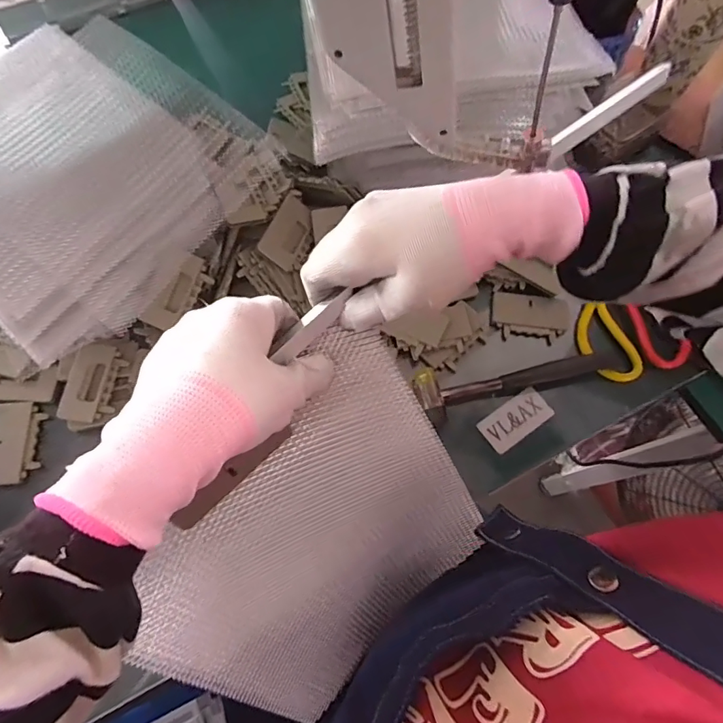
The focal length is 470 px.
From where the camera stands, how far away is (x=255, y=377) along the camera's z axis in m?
0.221

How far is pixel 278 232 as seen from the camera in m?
0.505

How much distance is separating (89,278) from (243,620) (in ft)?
1.142

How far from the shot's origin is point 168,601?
0.330 metres

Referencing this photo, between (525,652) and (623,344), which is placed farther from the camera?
(623,344)

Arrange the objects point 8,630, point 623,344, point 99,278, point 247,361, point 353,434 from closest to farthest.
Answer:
point 8,630
point 247,361
point 353,434
point 99,278
point 623,344

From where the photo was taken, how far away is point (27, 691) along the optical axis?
152 mm

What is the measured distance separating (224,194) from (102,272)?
15.1 cm

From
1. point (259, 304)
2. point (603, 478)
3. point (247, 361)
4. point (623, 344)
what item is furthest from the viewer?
point (603, 478)

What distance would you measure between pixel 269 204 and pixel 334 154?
0.299 ft

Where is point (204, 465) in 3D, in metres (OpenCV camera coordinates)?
(-0.068, 0.045, 0.202)

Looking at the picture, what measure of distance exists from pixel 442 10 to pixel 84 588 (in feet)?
0.907

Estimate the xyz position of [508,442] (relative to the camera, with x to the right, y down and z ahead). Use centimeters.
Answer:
(15.6, 8.6, 49.7)

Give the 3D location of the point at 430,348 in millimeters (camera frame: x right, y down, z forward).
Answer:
(76, -14, 513)

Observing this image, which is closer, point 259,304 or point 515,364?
point 259,304

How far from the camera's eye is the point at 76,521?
17.1 centimetres

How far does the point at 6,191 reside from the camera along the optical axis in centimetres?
48.2

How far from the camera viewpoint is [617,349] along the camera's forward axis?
531mm

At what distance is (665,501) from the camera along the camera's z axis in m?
0.802

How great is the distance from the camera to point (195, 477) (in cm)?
19.9

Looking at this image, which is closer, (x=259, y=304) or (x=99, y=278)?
(x=259, y=304)

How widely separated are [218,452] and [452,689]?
0.175m

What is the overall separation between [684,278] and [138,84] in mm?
555
